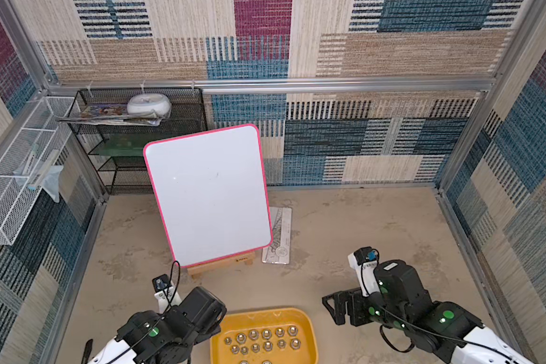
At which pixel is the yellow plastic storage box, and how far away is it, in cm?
(267, 345), 87.8 cm
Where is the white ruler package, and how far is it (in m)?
(277, 251), 1.055 m
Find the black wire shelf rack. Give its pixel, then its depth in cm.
(114, 126), 81.4 cm
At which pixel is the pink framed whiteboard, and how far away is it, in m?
(214, 192), 0.893 m
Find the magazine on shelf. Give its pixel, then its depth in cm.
(95, 115), 92.5 cm
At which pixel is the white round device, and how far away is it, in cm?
(155, 105), 90.1 cm
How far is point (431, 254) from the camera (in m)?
1.060
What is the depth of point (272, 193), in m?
1.235
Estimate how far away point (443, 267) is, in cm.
102.7
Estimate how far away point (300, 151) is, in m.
1.165
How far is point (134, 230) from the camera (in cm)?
113.4
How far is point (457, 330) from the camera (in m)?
0.541
